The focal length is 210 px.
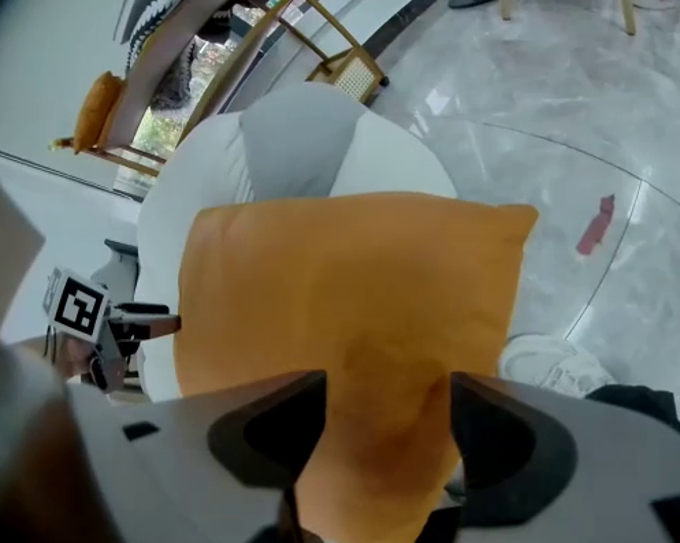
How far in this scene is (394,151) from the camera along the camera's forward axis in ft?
0.79

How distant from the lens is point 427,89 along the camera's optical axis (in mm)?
485

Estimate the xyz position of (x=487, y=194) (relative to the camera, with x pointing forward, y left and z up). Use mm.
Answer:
(305, -265, 145)

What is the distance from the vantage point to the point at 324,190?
32.2 cm

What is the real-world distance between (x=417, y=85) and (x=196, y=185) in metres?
0.71

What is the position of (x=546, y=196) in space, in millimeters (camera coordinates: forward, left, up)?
(225, -329, 129)

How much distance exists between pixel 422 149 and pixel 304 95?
23.5 centimetres

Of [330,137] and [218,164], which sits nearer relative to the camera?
[330,137]

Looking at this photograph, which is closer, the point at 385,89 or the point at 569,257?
the point at 569,257

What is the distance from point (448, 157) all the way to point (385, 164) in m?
0.26

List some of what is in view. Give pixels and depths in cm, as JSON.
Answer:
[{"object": "white shoe", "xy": [552, 363], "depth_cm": 15.8}]

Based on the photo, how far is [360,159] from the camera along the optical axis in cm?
27.3

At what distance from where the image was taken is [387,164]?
247mm

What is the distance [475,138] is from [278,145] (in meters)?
0.41

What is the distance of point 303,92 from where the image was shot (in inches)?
11.72

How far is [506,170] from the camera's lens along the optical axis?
284 mm

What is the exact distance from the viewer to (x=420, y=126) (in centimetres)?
47.5

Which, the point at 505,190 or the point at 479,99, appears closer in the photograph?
the point at 505,190
